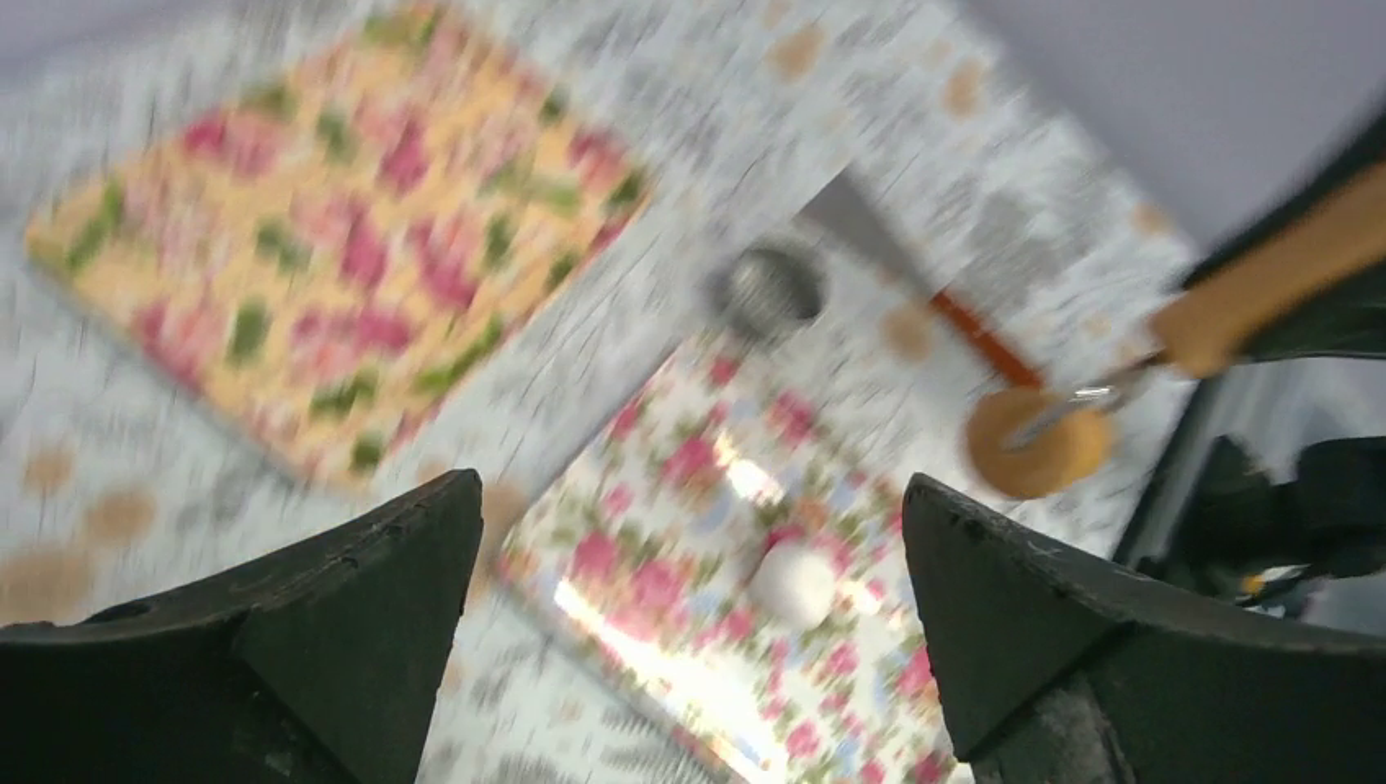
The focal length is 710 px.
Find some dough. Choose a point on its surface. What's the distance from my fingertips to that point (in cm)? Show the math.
Where the fingertips would meet: at (686, 488), depth ~ 14.9 cm
Dough: at (796, 575), depth ~ 40.5 cm
Forward = object depth - fingertip depth = 40.5 - 14.9 = 25.6 cm
Right of the fingertips ~ 6.0 cm
Down from the fingertips ~ 8.3 cm
Distance = sqrt(forward**2 + right**2 + down**2) = sqrt(25.6**2 + 6.0**2 + 8.3**2) = 27.6 cm
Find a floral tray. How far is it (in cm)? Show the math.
Pixel: (319, 252)
Edge pixels: (229, 104), (480, 359)
Size in the image = sqrt((480 - 229)**2 + (359 - 104)**2) = 358 px
Physical size ~ 21.5 cm
Depth = focal length * physical size / size in the image = 710 * 21.5 / 358 = 42.6 cm
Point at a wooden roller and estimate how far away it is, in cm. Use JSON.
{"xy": [1326, 249], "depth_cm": 22.3}
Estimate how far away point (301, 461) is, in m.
0.368
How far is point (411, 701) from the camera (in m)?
0.114
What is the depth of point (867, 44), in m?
0.656
